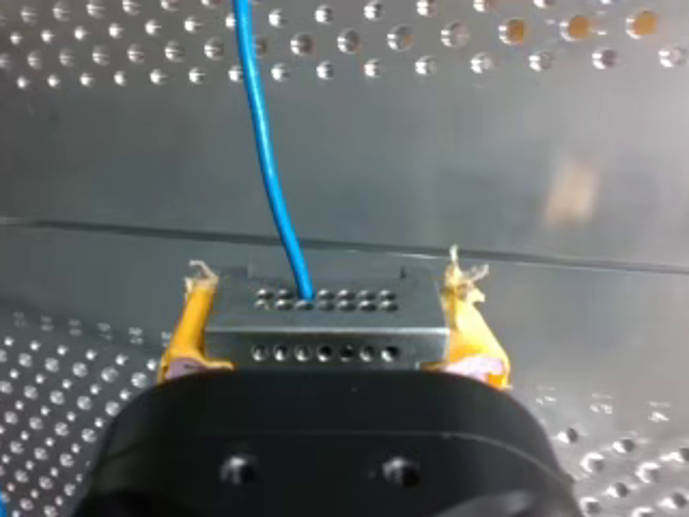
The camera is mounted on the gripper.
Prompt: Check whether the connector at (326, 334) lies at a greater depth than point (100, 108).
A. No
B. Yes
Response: A.

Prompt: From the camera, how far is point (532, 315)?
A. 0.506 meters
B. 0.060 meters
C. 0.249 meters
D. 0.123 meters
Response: C.

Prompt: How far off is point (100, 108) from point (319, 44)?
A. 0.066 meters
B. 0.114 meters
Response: B.

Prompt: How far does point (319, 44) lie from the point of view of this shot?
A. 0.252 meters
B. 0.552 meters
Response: A.

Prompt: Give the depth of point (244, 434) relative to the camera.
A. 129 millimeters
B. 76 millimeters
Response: B.

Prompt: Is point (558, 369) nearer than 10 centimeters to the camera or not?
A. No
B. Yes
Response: A.

